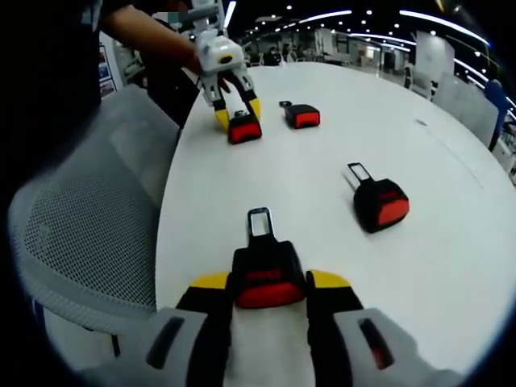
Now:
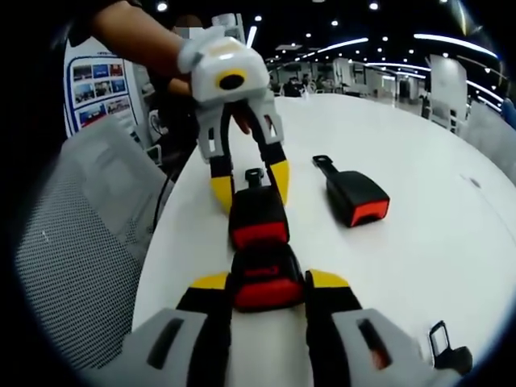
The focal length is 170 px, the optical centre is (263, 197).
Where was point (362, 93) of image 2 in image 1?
[344, 61]
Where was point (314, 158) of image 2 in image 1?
[280, 102]
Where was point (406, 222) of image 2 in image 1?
[338, 128]
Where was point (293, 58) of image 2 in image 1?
[274, 29]
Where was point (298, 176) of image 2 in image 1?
[268, 112]
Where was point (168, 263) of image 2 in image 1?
[189, 158]
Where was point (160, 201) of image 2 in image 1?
[175, 137]
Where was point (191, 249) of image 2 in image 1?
[204, 148]
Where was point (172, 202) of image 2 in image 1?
[185, 135]
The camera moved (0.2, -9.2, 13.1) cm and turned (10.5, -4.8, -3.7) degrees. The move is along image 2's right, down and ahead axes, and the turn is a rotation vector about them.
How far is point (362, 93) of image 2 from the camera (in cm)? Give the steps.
In image 1: (344, 61)
Lens distortion: too large to triangulate
Depth: about 417.5 cm
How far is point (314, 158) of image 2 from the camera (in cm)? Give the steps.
In image 1: (280, 102)
Lens distortion: too large to triangulate
Depth: about 26.2 cm
